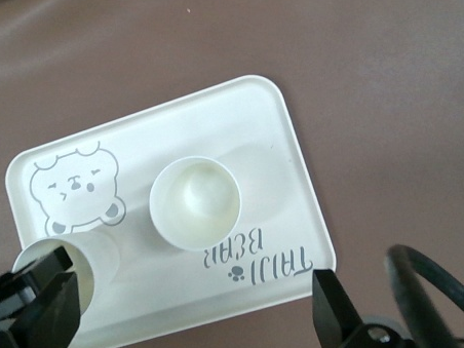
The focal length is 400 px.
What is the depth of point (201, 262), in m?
0.401
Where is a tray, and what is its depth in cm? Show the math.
Position in the image: (169, 290)
Edges: (133, 115), (203, 323)
Apparent span = √((203 − 133)² + (323 − 115)²) = 219 px
True span ≈ 22.4 cm
Depth = focal length × true span / apparent span = 400 × 22.4 / 219 = 40.9 cm
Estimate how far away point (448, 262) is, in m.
0.372
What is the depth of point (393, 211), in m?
0.382
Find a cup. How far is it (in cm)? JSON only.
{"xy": [194, 192], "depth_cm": 40.5}
